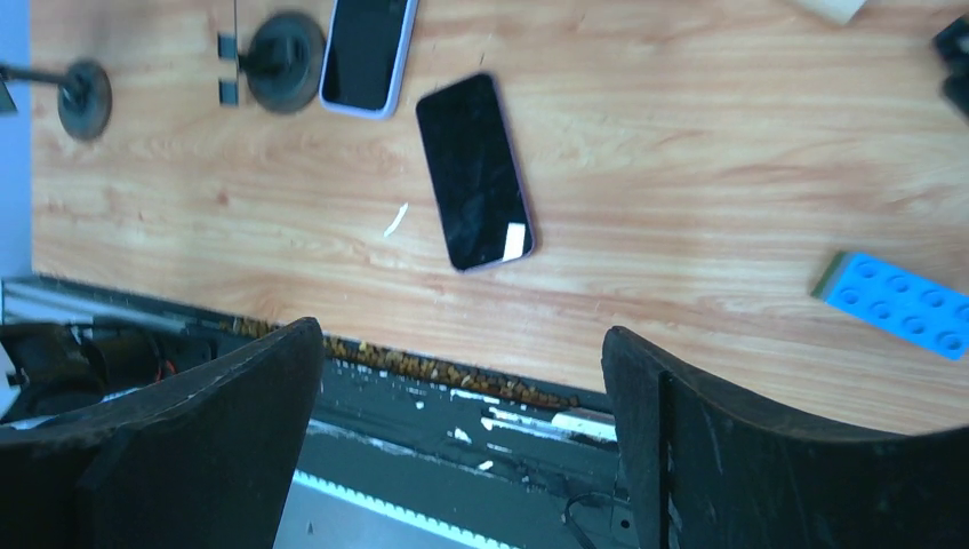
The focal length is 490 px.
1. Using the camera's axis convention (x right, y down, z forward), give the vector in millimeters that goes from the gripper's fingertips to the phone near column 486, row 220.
(11, -57, 226)
